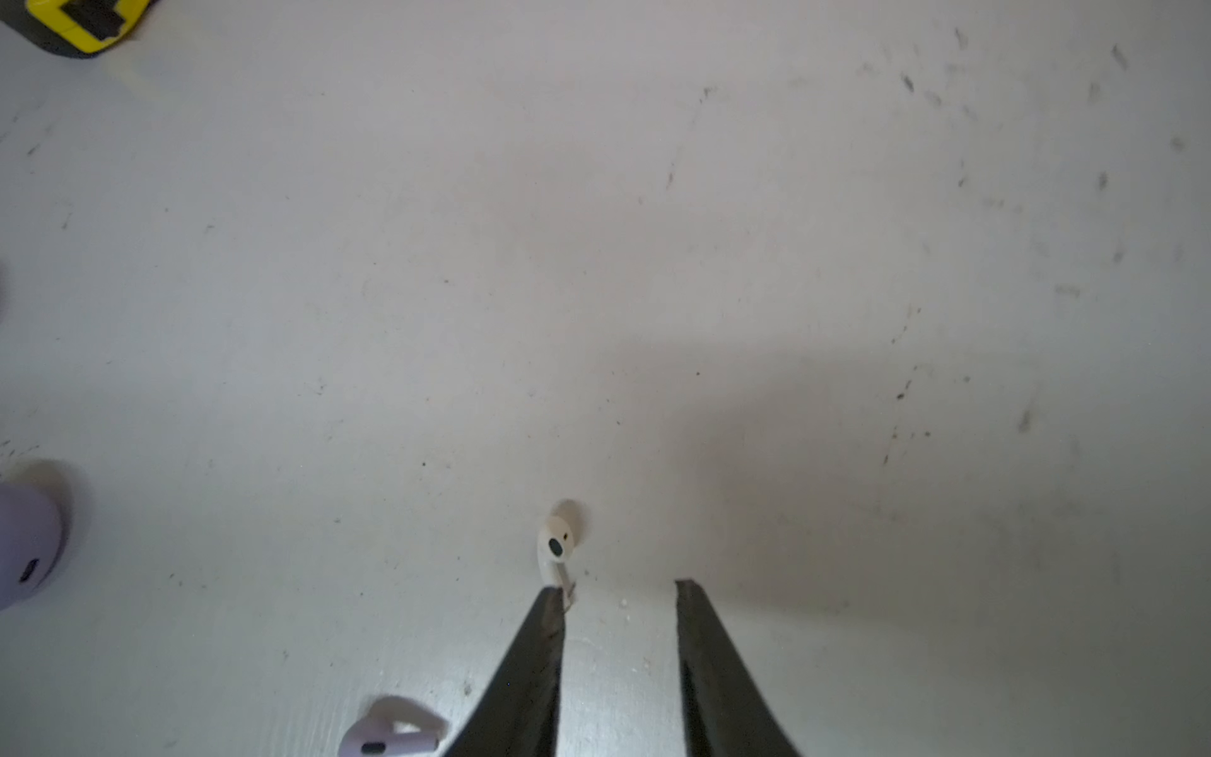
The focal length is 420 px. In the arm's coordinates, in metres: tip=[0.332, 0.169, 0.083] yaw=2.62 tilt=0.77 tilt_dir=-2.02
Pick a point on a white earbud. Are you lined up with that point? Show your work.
White earbud: pixel (556, 544)
Spot straight below the gripper: (629, 570)
Error right in the image ~ -0.029 m
Error up in the image ~ 0.009 m
Image right, in the arm's axes = (cos(yaw), sin(yaw)) = (cos(2.62), sin(2.62)) = (-0.867, 0.498)
Image up, in the arm's axes = (-sin(yaw), cos(yaw)) = (-0.498, -0.867)
Move = error right * image right + error up * image up = -0.029 * (-0.867, 0.498) + 0.009 * (-0.498, -0.867) = (0.021, -0.022) m
Goal = tip + move = (0.332, 0.169) + (0.021, -0.022) = (0.353, 0.147) m
Distance to move = sqrt(0.021**2 + (-0.022)**2) = 0.030 m
Lined up (within 0.02 m)? 0.030 >= 0.02, so no
